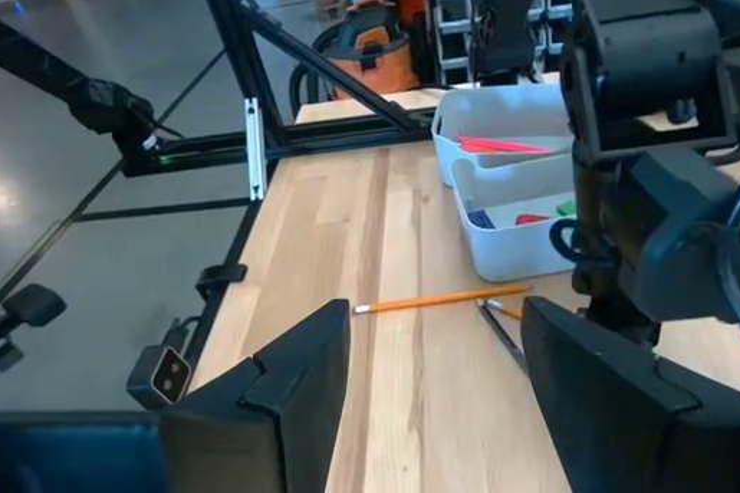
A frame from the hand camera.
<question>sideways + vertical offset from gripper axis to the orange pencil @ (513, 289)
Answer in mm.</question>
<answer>Go 115 mm to the right and 160 mm down.</answer>
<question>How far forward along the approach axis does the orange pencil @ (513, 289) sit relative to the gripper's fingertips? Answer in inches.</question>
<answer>12.9 in or so.</answer>
